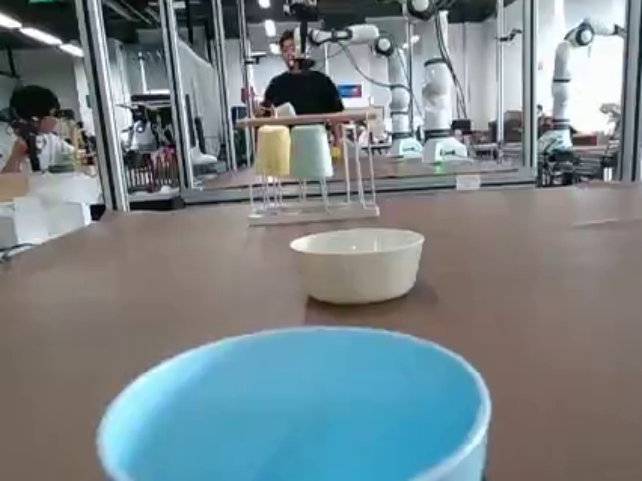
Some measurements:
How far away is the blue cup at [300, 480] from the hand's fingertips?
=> 0.6 centimetres.
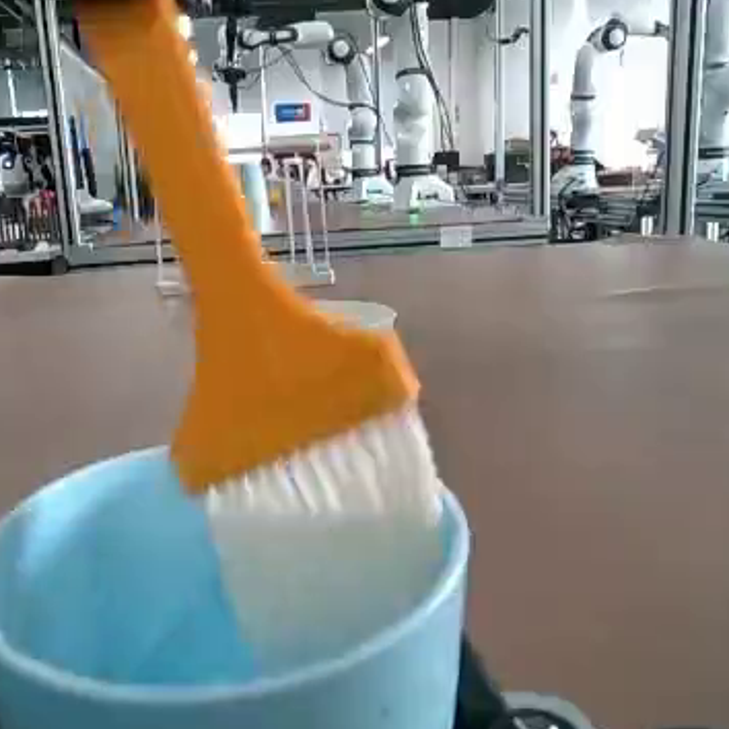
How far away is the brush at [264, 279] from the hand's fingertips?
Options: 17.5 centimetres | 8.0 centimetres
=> 8.0 centimetres
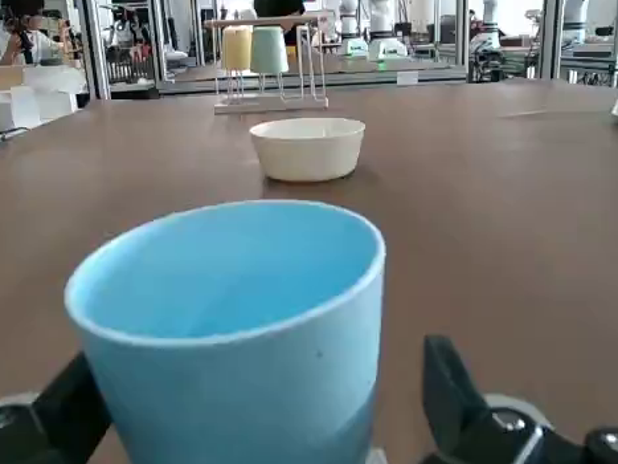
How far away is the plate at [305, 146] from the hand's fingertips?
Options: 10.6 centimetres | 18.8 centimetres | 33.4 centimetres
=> 33.4 centimetres
